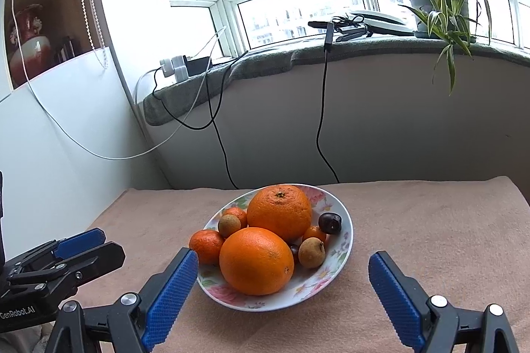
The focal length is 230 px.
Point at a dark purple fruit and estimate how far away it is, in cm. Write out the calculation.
Position in the image: (329, 221)
Edge pixels: (318, 223), (341, 223)
Size in pixels = 341 - 318 = 23 px
Actual size ~ 2.4 cm
Distance from the camera = focal length * actual size / size in pixels = 230 * 2.4 / 23 = 24.0 cm
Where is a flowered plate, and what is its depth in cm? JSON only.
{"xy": [306, 283], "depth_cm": 20.4}
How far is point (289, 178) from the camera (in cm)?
52.3
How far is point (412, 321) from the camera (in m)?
0.062
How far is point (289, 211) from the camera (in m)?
0.241
